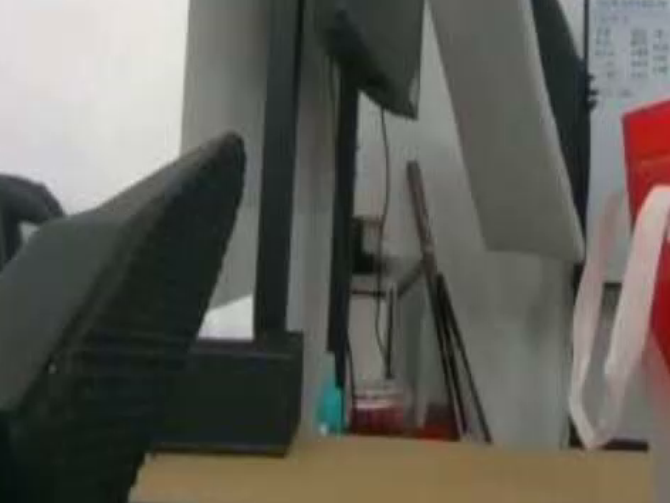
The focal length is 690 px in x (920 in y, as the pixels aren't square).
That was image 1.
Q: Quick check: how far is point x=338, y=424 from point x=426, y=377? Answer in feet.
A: 6.6
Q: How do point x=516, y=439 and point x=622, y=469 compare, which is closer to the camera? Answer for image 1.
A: point x=622, y=469
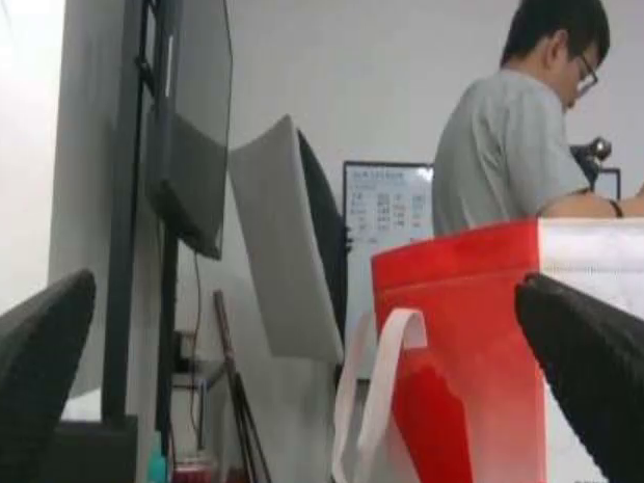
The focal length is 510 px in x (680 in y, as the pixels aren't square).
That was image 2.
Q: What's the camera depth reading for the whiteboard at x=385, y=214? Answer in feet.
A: 9.5
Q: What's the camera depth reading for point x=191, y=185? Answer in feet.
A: 3.5
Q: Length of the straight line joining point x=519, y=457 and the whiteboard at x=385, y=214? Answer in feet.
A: 8.5
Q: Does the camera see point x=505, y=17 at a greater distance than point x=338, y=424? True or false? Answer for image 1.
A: true
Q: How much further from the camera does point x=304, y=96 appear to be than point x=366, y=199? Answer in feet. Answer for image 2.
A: 1.5
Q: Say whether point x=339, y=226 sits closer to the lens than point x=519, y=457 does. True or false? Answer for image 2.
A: false
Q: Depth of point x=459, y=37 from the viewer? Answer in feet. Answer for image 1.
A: 6.4
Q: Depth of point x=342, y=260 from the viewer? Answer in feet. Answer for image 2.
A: 6.8
